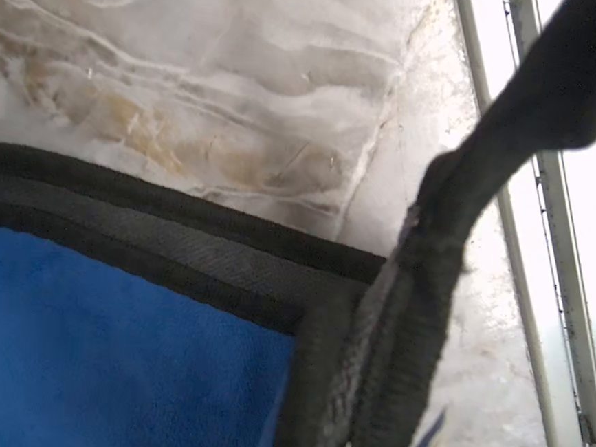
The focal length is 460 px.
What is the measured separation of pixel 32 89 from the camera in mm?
155

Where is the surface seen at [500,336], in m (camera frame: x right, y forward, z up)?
(0.074, 0.170, -0.040)

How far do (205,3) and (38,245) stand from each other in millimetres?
92

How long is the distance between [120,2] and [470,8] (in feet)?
0.355

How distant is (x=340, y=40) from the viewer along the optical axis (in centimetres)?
15.6

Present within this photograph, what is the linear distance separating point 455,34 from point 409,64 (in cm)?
1.6

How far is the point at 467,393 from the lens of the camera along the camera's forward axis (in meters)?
0.173

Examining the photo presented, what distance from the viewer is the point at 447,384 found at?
0.172 metres

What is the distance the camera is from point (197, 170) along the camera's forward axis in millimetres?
159

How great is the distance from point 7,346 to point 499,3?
0.635ft

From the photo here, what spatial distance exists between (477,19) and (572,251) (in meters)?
0.080

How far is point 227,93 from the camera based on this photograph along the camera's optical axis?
0.157 metres

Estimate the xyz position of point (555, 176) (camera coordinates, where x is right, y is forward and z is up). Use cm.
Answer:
(8.6, 16.3, 1.3)

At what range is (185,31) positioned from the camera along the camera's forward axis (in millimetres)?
154

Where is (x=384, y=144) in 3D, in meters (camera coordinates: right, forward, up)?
(0.028, 0.160, 0.023)

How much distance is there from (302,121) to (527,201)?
8.1cm

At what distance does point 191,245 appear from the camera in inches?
6.05

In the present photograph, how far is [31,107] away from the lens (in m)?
0.156
